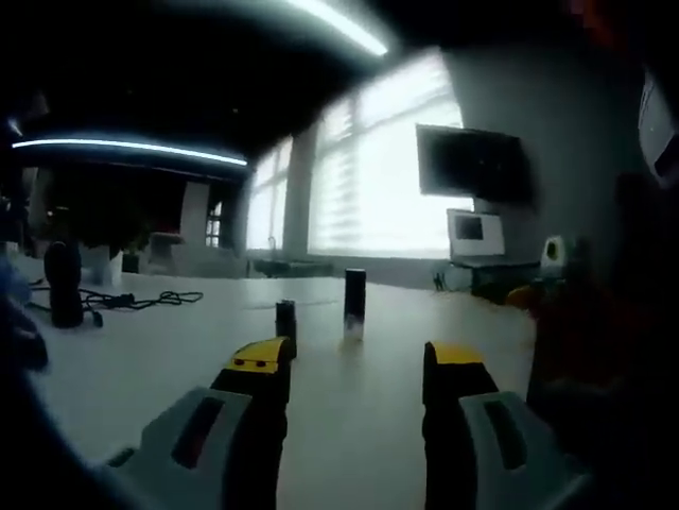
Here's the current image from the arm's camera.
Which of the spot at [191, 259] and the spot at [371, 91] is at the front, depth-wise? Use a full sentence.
Between the spot at [191, 259] and the spot at [371, 91], the one closer to the camera is the spot at [191, 259].

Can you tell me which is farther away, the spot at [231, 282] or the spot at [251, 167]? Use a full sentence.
Of the spot at [231, 282] and the spot at [251, 167], the one with the larger depth is the spot at [251, 167].

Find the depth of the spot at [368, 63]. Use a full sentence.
Measured from the camera, the spot at [368, 63] is 1.97 metres away.

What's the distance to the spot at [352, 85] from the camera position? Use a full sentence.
The spot at [352, 85] is at a depth of 2.16 metres.

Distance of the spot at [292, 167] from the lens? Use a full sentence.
In this image, the depth of the spot at [292, 167] is roughly 2.97 metres.

